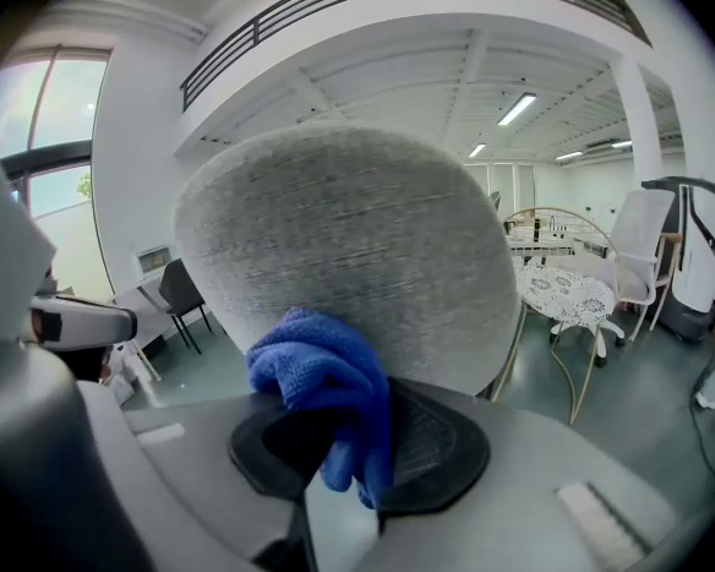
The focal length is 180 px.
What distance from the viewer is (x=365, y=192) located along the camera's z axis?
0.222ft

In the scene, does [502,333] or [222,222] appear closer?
[222,222]

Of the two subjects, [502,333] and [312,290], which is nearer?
[312,290]

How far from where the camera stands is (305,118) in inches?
88.77

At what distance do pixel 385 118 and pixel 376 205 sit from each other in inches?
157.33

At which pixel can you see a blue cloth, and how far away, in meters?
(329,369), 0.072 meters

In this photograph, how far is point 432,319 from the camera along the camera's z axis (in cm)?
10.3

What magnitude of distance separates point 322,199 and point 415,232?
0.042 meters

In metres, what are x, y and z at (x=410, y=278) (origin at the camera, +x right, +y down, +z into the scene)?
(0.026, -0.004, 0.088)

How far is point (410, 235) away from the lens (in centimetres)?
7.8

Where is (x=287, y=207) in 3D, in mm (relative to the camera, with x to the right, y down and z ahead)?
(-29, -32, 70)

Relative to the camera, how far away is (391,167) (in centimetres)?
6.5

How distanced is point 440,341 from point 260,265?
0.376 feet

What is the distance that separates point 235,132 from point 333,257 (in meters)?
3.773

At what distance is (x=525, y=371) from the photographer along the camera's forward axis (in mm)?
682

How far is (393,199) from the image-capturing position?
0.069 meters

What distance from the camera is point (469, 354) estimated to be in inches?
4.94

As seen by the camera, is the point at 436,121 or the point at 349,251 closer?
the point at 349,251
